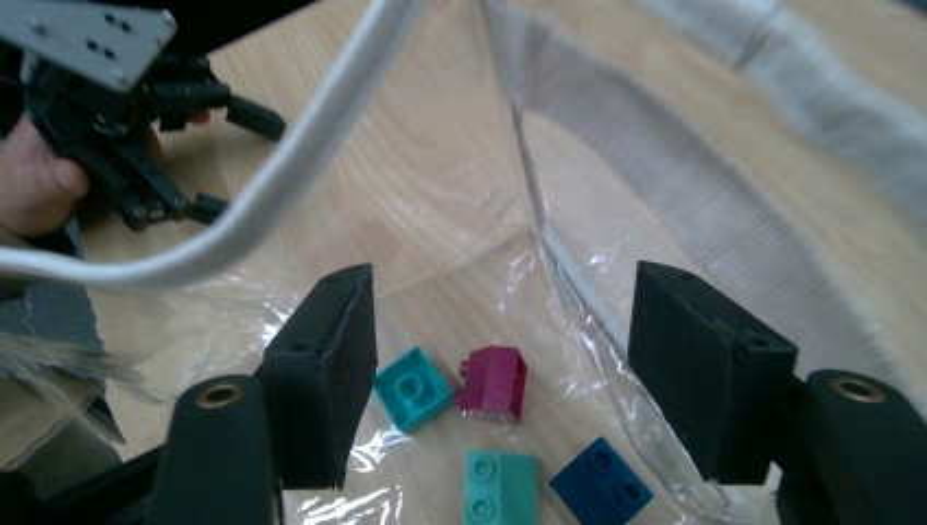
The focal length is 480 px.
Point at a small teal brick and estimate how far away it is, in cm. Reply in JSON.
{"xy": [409, 388], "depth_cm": 24.5}
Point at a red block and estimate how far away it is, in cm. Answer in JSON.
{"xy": [493, 370], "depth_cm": 23.0}
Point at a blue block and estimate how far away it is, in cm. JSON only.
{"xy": [600, 488], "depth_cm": 20.2}
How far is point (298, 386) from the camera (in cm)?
6.7
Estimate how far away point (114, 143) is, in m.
0.278
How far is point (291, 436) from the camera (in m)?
0.069
